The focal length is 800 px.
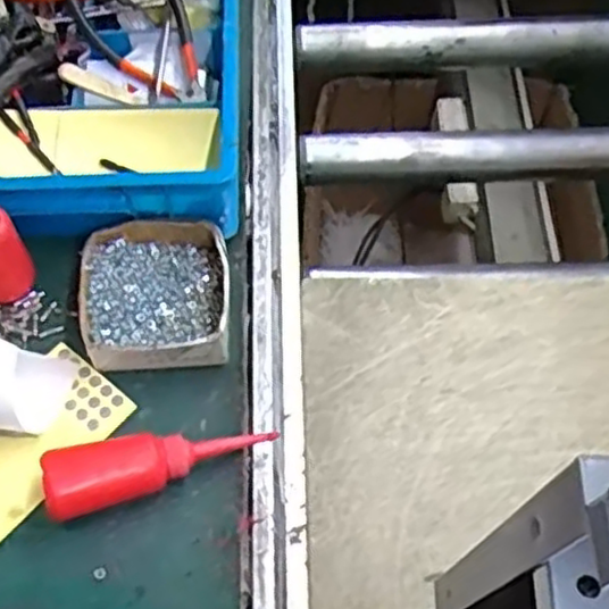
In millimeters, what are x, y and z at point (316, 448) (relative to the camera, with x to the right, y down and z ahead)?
(9, 110, 609)

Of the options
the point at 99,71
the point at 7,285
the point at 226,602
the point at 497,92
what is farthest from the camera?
the point at 497,92

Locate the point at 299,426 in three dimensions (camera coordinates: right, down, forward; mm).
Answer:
(-4, 94, 616)

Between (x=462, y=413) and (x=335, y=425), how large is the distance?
3.83 inches

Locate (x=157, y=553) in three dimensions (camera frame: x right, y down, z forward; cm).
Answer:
(-10.2, 17.3, 54.2)

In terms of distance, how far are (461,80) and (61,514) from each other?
0.783m

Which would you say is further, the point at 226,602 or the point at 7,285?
the point at 7,285

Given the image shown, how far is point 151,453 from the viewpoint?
544mm

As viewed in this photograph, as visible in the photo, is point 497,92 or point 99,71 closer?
point 99,71

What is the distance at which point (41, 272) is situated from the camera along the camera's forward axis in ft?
2.107

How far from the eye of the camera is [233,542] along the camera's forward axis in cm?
54.5

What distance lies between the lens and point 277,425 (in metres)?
0.614

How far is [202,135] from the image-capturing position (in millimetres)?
642

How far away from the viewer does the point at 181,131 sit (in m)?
0.640

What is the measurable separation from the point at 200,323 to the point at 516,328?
256 millimetres

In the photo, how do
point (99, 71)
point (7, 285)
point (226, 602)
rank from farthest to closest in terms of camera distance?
point (99, 71) > point (7, 285) > point (226, 602)

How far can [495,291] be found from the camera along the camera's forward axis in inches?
26.91

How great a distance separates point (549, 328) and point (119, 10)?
45.8 centimetres

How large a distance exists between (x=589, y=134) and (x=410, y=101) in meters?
0.490

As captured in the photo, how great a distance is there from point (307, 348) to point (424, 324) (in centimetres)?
9.8

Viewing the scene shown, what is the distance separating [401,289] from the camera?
67.9 centimetres

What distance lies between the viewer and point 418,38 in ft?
2.796

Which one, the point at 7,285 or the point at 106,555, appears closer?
the point at 106,555
